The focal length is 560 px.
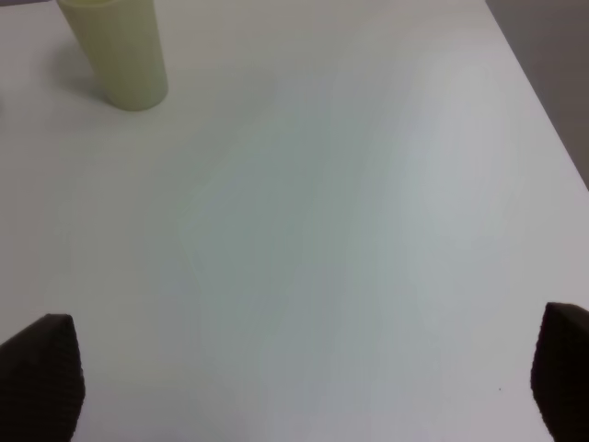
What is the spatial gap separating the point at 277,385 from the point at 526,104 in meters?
0.351

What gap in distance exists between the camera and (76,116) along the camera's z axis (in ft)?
1.613

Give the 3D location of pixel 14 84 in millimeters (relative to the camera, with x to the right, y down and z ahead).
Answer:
(-257, -125, 515)

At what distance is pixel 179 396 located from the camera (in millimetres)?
343

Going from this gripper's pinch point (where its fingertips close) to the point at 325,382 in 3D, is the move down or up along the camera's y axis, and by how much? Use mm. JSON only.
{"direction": "down", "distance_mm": 70}

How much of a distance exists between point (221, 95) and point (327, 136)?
10.8cm

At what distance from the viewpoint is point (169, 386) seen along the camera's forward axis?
34.6cm

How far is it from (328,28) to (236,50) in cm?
10.1

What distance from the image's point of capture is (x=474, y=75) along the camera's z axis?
1.789 ft

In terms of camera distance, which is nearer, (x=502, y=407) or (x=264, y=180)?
(x=502, y=407)

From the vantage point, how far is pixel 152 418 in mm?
334

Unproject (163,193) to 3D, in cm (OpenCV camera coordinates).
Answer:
(-10.4, -2.2, 44.1)

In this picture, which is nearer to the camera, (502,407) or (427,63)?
(502,407)

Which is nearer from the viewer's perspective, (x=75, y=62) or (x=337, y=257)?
(x=337, y=257)

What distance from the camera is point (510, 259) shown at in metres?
0.413

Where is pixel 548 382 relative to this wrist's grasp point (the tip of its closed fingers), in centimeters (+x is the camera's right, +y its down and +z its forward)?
(5.0, 0.3, -0.3)

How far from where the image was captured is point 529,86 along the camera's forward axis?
537mm

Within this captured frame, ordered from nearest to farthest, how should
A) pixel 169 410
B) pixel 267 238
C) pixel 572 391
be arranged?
pixel 572 391, pixel 169 410, pixel 267 238

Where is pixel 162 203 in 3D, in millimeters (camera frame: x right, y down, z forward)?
(-104, -15, 435)

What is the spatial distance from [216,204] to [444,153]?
7.78 inches

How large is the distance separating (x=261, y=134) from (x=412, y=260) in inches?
6.79

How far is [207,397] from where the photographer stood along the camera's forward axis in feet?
1.126

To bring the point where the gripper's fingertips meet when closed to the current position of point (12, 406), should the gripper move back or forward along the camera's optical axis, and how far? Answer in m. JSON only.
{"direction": "back", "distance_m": 0.028}

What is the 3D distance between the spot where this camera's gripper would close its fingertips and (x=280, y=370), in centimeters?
24.4

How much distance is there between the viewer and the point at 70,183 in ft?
1.459

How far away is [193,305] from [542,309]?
238 millimetres

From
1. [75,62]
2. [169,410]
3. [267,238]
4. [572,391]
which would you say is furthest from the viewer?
[75,62]
